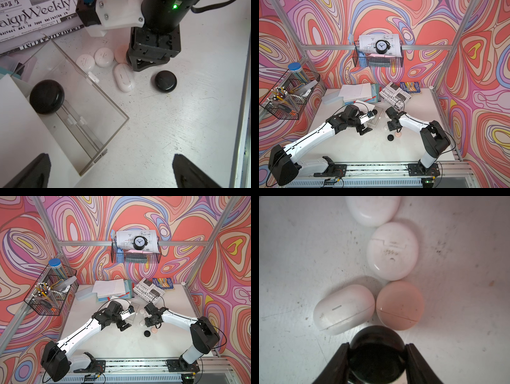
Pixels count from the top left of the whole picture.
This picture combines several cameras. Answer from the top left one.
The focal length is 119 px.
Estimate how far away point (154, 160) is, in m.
0.237
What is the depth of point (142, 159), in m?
0.240
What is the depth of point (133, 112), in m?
0.268
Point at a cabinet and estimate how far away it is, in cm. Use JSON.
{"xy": [1, 136], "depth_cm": 13.3}
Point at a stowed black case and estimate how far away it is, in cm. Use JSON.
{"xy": [47, 96], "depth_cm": 17.0}
